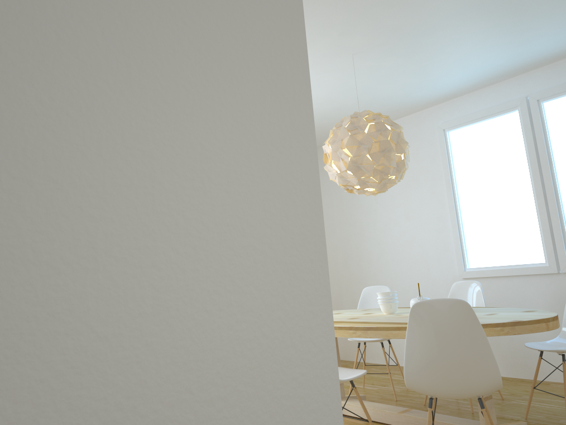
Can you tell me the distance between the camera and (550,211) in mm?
4256

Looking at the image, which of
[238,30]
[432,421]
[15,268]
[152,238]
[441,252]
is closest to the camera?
[15,268]

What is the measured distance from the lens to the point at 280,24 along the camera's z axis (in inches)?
16.9

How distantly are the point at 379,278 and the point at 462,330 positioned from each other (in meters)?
3.52

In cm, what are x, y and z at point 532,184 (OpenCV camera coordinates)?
(222, -25, 438)

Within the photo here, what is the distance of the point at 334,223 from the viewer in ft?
20.7

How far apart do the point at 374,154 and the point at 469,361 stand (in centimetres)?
155

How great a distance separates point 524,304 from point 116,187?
4806 millimetres

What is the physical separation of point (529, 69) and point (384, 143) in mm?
2001

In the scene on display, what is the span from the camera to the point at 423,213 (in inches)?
208

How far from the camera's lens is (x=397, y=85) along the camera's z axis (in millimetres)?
4501

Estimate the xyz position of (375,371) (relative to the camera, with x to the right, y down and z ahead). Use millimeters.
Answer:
(979, 1674, 5355)

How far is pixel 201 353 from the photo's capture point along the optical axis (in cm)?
34

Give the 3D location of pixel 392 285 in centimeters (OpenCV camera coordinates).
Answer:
(122, 82, 560)

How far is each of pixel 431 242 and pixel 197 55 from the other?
5.13 m

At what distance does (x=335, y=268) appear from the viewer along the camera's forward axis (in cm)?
629

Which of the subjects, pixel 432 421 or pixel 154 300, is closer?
pixel 154 300

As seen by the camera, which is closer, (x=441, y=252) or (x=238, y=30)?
(x=238, y=30)

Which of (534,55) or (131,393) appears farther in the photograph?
(534,55)

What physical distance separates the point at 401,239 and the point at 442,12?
2814mm

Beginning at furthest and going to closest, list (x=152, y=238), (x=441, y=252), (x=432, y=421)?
(x=441, y=252), (x=432, y=421), (x=152, y=238)

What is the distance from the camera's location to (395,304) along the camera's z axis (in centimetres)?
362

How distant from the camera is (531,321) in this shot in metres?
2.64
